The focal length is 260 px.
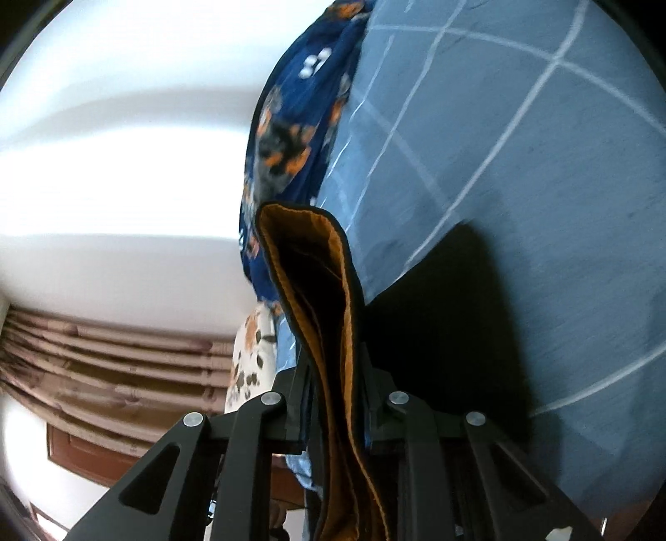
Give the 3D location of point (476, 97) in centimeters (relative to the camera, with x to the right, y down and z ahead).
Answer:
(8.9, -11.4, 10.7)

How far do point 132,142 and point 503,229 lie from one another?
0.779 meters

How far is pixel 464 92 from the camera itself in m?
0.116

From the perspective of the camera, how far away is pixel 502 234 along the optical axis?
0.338 feet

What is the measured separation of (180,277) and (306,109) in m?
0.830

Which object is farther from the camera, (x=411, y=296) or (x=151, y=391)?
(x=151, y=391)

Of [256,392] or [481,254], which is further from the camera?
[256,392]

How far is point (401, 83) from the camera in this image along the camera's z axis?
18.8cm

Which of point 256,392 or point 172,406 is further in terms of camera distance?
point 172,406

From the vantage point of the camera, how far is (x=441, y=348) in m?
0.141

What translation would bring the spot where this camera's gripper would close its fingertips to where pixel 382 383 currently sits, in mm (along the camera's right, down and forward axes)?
(18, 2, -39)

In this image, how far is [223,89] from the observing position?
412mm

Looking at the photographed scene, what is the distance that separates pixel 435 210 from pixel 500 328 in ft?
0.293

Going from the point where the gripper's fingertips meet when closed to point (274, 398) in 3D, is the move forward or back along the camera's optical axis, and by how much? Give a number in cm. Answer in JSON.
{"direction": "back", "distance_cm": 4.9}

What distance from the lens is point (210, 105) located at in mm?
436

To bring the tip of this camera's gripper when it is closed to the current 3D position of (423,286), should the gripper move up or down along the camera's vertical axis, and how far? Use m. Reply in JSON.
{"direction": "up", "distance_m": 0.034}

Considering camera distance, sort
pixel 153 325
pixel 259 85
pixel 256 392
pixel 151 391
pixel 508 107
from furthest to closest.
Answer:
pixel 153 325 > pixel 151 391 > pixel 256 392 > pixel 259 85 > pixel 508 107

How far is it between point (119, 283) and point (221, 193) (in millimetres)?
729

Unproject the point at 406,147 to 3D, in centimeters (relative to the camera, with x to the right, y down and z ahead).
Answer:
(6.3, -11.4, 18.7)

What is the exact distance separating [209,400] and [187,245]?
0.793 metres

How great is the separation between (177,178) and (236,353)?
80.8 centimetres

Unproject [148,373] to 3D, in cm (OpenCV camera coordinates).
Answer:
(-95.1, 46.9, 101.7)

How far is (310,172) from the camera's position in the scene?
424mm

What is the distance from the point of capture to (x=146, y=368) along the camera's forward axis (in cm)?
103.3

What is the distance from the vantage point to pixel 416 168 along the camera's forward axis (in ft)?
0.574

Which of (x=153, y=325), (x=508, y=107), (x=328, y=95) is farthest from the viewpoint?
(x=153, y=325)

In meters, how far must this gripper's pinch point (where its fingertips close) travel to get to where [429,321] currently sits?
0.068
